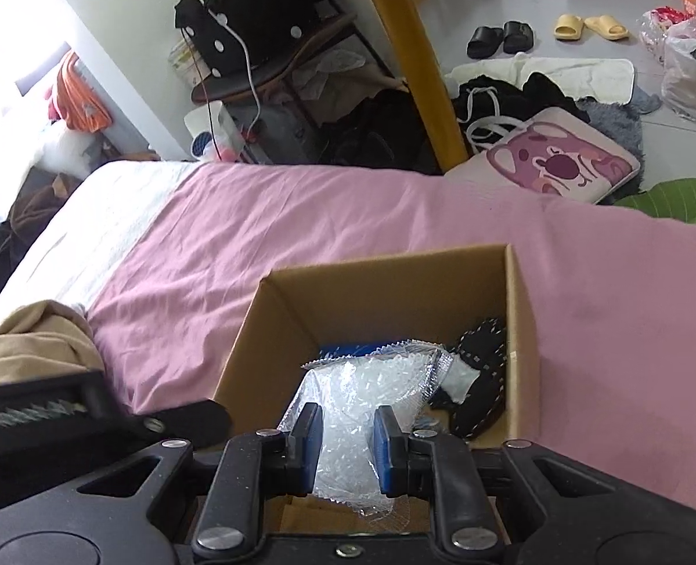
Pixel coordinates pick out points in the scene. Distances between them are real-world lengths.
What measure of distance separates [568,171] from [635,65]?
0.69 meters

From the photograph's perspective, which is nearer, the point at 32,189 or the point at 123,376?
the point at 123,376

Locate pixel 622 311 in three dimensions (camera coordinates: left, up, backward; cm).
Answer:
(-16.4, -1.5, -22.2)

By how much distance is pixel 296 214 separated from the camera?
410 millimetres

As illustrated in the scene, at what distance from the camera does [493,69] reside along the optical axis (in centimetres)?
121.0

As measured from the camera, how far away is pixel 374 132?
100.9cm

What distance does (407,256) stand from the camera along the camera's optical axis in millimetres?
215

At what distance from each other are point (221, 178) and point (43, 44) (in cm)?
214.5

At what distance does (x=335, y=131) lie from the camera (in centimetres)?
109.7

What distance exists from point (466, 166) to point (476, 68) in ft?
2.14

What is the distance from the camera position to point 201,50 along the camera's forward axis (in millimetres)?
1014

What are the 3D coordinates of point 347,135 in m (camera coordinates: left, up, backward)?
(0.002, 0.370, -1.046)

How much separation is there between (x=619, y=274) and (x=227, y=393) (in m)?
0.24

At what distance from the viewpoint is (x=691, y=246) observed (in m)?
0.22

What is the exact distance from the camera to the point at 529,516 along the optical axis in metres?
0.06

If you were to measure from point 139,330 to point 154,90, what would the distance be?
0.98 metres

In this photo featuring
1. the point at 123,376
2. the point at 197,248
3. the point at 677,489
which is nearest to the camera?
the point at 677,489

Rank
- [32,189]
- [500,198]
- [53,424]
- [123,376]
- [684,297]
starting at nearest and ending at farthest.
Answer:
1. [53,424]
2. [684,297]
3. [500,198]
4. [123,376]
5. [32,189]

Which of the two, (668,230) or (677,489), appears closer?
(677,489)

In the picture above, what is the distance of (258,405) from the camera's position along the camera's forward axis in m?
0.23

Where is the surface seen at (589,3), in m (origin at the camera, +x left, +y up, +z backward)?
(-1.031, 1.230, -1.368)

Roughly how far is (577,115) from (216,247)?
2.971 feet

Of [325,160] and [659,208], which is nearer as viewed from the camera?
[659,208]
